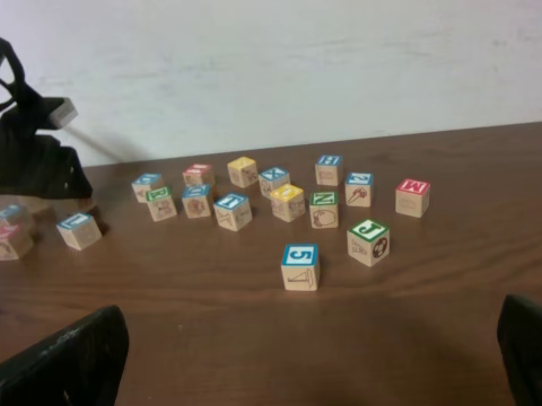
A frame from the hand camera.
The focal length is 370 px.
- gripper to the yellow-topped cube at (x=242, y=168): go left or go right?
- left
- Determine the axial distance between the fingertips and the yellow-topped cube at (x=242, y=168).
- approximately 0.399m
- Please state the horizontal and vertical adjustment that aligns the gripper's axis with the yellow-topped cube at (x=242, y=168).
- 0.088m to the left; 0.095m down
